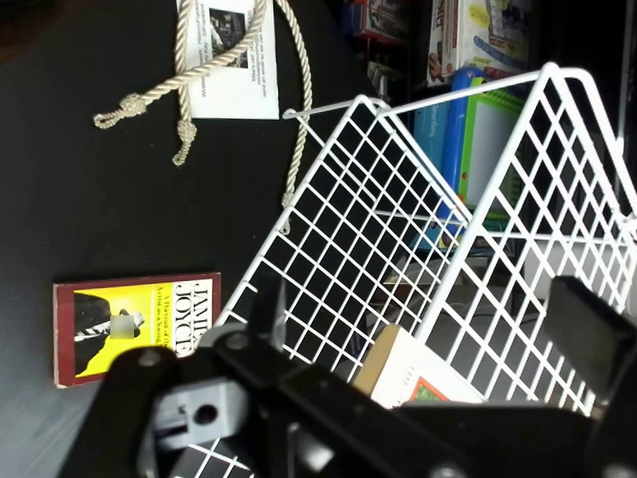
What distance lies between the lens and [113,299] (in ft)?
1.697

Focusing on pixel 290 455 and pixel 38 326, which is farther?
pixel 38 326

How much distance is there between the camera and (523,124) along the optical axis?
0.315m

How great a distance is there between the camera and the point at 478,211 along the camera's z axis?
294 millimetres

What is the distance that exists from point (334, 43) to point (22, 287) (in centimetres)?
48.9

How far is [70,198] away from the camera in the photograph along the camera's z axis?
49.4 centimetres

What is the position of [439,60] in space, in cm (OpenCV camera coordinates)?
(23.9, -35.4, 96.2)

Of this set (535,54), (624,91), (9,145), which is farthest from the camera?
(535,54)

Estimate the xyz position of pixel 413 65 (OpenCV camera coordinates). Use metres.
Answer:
(0.193, -0.354, 0.993)

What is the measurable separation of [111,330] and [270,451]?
0.473 meters

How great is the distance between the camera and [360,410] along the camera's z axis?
85 millimetres

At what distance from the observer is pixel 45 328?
19.31 inches

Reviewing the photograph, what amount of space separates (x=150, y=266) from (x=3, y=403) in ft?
0.622

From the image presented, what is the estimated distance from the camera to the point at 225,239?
60.3 cm

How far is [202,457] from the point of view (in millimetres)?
588

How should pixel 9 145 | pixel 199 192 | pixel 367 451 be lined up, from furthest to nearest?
pixel 199 192 → pixel 9 145 → pixel 367 451

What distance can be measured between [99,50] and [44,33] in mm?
49

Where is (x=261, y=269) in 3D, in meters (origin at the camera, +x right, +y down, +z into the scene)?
(-0.074, 0.040, 0.631)

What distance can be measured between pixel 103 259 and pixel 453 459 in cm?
51.1

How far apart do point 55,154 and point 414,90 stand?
0.727m

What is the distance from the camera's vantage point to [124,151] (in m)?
0.521

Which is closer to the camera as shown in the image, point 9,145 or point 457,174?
point 9,145

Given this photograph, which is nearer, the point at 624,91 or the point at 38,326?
the point at 38,326
